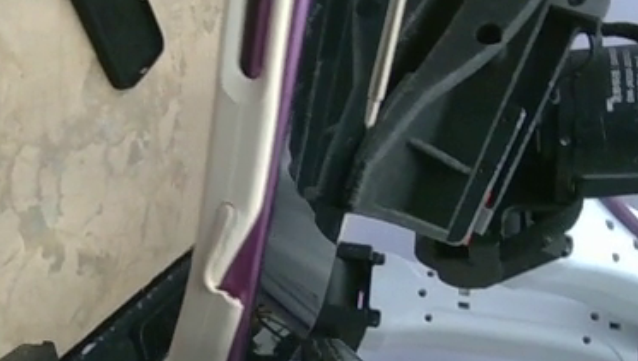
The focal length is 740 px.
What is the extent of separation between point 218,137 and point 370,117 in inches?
3.11

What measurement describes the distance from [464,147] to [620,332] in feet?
1.125

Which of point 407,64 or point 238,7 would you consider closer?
point 238,7

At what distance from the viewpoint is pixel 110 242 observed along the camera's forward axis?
511 millimetres

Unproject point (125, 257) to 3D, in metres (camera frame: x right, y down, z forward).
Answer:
(-0.143, 0.056, 0.527)

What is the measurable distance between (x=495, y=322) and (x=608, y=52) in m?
0.256

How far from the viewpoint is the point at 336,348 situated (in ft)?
0.452

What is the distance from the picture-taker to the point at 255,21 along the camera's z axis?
11.6 cm

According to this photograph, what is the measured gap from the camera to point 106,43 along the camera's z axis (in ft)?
1.686

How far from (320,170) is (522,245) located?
0.211 m

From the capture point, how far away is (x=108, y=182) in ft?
1.689

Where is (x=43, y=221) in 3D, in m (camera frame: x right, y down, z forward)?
(-0.175, 0.026, 0.448)

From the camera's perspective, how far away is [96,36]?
508 millimetres

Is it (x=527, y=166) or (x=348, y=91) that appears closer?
(x=348, y=91)

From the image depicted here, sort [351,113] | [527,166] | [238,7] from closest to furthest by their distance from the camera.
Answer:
[238,7] < [351,113] < [527,166]

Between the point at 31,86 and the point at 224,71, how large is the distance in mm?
372

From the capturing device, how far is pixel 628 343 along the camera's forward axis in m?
0.525

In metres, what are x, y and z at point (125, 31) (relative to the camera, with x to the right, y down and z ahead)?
(-0.144, -0.111, 0.540)

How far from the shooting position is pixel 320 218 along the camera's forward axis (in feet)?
0.618

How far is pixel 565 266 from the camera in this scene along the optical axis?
41.5 cm

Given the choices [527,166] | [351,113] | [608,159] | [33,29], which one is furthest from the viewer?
[33,29]

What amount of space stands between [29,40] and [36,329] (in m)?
0.182

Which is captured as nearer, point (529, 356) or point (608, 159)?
point (608, 159)
